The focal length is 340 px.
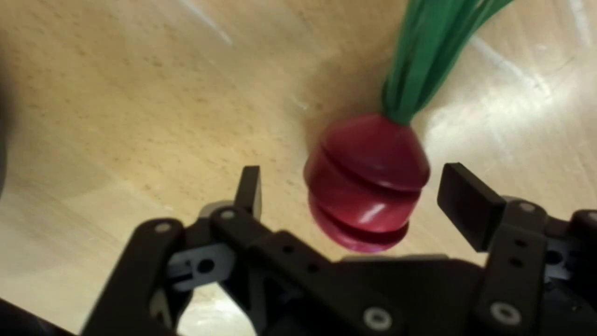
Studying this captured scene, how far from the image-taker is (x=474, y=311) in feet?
0.222

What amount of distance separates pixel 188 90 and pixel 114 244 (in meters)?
0.121

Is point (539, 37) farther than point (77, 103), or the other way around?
point (77, 103)

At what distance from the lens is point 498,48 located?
0.147 meters

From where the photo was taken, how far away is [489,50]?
5.83 inches

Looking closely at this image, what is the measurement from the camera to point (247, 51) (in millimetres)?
150

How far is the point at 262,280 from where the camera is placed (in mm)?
89

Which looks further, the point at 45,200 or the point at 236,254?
the point at 45,200

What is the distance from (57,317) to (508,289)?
0.310 m

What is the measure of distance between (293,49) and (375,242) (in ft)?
0.301

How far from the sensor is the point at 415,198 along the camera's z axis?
0.147m

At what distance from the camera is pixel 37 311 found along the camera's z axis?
0.258 meters

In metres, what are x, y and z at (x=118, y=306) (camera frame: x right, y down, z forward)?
(-0.040, 0.030, 0.075)

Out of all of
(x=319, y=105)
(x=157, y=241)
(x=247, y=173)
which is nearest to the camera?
(x=157, y=241)

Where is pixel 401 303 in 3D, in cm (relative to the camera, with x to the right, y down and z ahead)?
(2.3, 3.1, 7.9)

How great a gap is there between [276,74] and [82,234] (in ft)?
0.527

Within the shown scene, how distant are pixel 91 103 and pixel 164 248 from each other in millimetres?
108

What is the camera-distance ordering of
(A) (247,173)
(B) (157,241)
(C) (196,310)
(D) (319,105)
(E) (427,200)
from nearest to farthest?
(B) (157,241) < (A) (247,173) < (D) (319,105) < (E) (427,200) < (C) (196,310)

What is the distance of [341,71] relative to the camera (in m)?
0.154

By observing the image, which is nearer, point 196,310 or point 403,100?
point 403,100

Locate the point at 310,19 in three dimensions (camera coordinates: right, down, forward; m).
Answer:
(0.004, -0.062, 0.142)

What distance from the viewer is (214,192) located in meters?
0.194
